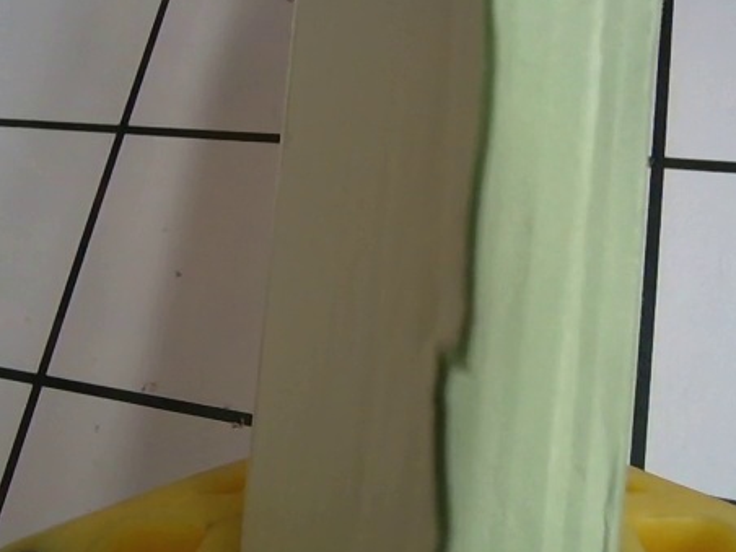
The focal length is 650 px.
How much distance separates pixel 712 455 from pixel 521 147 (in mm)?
150

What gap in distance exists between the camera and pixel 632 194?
64 millimetres

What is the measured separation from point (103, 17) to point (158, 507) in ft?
0.861

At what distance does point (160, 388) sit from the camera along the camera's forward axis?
222 mm

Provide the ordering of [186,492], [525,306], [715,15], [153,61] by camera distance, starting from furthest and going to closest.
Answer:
1. [153,61]
2. [715,15]
3. [186,492]
4. [525,306]

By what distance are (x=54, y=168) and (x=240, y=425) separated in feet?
0.441

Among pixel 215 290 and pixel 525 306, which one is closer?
pixel 525 306

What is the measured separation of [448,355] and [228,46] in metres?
0.231

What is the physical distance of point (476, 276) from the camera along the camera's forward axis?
0.060 metres

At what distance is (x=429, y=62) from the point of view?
6.3 centimetres

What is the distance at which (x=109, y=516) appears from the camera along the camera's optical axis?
74mm

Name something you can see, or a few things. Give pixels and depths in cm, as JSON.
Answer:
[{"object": "paper box", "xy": [559, 267], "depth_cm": 6.1}]

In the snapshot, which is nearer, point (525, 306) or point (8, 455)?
point (525, 306)

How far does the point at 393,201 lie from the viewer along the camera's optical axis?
0.062 m

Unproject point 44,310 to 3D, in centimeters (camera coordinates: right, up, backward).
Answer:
(-11.9, -1.2, -24.3)

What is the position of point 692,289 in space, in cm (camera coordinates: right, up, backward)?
(9.6, -0.4, -18.6)

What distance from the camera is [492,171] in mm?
61

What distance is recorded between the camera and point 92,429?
22.4 centimetres
